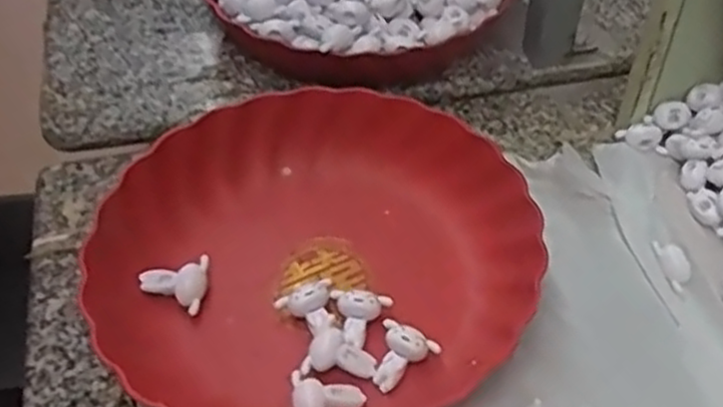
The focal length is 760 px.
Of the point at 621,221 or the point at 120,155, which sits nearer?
the point at 621,221

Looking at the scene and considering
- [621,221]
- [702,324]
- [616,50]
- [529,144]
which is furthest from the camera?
[616,50]

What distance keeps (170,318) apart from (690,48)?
0.36 m

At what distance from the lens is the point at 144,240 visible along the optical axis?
0.46 m

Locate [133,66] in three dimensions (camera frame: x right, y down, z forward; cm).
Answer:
(-17.2, -10.4, 60.3)

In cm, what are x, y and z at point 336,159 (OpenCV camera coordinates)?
(-1.6, -3.0, 52.0)

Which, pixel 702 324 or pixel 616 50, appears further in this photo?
pixel 616 50

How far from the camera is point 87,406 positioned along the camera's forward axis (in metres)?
0.41

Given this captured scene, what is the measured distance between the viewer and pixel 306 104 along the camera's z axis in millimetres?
514

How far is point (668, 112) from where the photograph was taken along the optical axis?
0.49 m

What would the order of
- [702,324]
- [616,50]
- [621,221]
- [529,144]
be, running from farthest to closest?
[616,50], [529,144], [621,221], [702,324]

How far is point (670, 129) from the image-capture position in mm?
495

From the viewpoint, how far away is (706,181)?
46.8 centimetres

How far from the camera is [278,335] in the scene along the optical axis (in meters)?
0.44

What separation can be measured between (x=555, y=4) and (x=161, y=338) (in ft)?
1.16

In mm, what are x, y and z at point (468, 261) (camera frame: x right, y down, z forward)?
(66, 36, 464)

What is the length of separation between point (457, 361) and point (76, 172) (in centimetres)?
29.6

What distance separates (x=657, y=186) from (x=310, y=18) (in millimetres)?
264

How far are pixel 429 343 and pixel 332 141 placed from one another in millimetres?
170

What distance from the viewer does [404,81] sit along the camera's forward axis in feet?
1.89

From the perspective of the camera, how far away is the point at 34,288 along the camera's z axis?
1.525 feet

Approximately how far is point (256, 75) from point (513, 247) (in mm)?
258

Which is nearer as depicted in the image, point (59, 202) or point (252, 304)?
point (252, 304)
